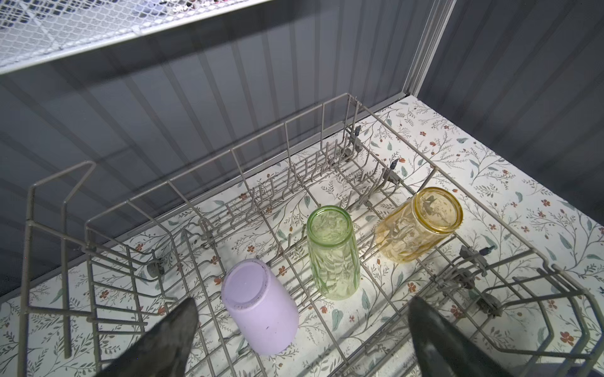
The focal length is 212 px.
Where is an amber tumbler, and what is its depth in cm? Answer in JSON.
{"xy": [415, 228], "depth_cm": 28.2}
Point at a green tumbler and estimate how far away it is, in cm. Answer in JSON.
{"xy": [334, 254], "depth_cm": 26.4}
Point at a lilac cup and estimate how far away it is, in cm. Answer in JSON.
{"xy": [261, 310], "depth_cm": 23.7}
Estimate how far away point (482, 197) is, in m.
0.476
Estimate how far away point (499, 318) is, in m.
0.355
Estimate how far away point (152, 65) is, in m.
0.320
